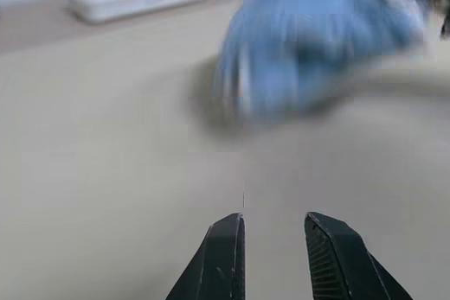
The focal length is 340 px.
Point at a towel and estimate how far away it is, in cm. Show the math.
Pixel: (312, 47)
Edges: (220, 51), (395, 51)
Size in pixels = 395 - 220 = 175 px
Physical size ~ 13.1 cm
Depth = focal length * physical size / size in pixels = 340 * 13.1 / 175 = 25.5 cm
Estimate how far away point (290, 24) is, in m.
0.238
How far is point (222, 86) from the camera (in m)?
0.256
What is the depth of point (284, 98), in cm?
25.7
